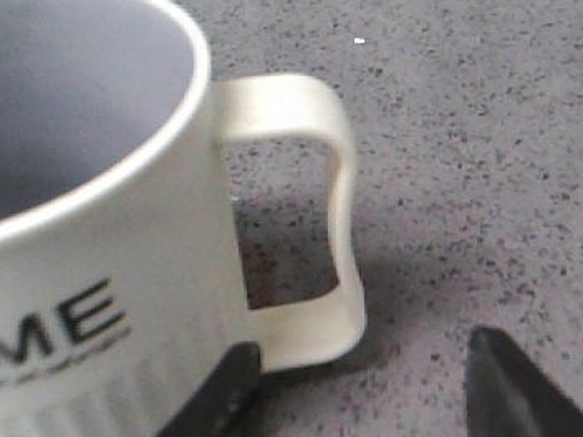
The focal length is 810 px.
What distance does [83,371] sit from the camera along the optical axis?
142 mm

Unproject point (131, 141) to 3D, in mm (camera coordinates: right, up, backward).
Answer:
(-37, 18, -192)

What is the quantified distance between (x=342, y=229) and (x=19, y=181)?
0.081 meters

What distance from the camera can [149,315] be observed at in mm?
145

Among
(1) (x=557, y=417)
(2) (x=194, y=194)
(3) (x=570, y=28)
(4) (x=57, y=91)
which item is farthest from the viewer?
(3) (x=570, y=28)

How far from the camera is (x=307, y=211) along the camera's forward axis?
0.829 ft

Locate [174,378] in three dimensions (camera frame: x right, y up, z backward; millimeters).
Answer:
(-22, -30, -159)

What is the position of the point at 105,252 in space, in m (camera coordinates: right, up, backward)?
(-0.029, -0.005, -0.130)

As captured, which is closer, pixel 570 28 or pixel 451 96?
pixel 451 96

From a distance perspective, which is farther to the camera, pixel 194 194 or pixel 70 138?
pixel 70 138

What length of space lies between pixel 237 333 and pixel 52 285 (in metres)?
0.060

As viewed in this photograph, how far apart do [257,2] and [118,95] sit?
175 millimetres

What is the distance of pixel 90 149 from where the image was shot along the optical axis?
198mm

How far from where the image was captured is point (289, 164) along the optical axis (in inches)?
10.61

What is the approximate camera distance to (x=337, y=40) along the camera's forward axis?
0.320 meters

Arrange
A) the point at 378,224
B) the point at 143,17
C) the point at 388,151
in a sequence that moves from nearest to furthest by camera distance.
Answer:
the point at 143,17
the point at 378,224
the point at 388,151

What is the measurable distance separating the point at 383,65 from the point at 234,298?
15.9cm

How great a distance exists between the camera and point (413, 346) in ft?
0.698

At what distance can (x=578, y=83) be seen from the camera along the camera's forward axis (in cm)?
28.7

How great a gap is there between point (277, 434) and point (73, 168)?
0.080 m

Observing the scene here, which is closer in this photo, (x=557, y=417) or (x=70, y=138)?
(x=557, y=417)

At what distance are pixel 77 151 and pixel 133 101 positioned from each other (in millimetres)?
23

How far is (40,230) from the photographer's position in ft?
0.394
